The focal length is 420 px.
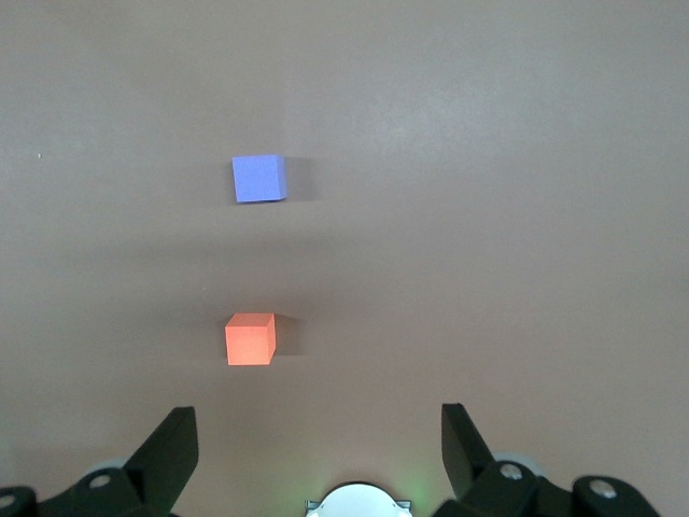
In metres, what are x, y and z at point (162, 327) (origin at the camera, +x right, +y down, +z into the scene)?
(-0.299, 0.110, 0.671)

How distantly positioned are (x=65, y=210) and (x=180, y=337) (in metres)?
0.262

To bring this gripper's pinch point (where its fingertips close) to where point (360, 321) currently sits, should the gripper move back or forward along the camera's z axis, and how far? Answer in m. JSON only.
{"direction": "forward", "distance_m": 0.496}

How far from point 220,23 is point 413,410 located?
65.7 centimetres

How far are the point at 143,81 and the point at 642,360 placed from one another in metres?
0.873

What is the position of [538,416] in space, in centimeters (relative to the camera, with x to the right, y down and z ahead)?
(31.8, 25.9, 68.8)

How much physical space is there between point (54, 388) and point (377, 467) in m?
0.567

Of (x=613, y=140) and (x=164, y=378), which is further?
(x=164, y=378)

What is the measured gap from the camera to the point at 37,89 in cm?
59.6

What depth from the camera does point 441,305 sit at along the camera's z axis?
65.1cm

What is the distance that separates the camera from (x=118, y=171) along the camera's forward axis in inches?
24.35

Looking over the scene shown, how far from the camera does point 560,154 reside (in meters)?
0.598

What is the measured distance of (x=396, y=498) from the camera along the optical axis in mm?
729

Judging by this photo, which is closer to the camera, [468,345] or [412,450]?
[468,345]

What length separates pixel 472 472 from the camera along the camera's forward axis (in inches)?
4.47

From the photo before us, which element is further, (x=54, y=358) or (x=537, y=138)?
(x=54, y=358)

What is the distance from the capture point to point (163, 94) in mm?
594

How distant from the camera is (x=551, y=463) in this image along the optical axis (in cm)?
70.6

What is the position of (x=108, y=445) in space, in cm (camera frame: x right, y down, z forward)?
(-41.7, 32.3, 72.0)

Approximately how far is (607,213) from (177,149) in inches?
25.35

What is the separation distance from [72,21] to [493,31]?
0.583 meters

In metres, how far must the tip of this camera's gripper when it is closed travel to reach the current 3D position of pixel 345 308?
0.493

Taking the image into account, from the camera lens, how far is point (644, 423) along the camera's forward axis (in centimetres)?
68.6

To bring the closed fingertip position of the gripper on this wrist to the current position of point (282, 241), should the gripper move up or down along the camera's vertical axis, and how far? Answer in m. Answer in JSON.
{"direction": "up", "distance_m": 0.088}

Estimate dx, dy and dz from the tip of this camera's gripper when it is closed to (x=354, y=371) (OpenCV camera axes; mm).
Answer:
(23, 121, 515)
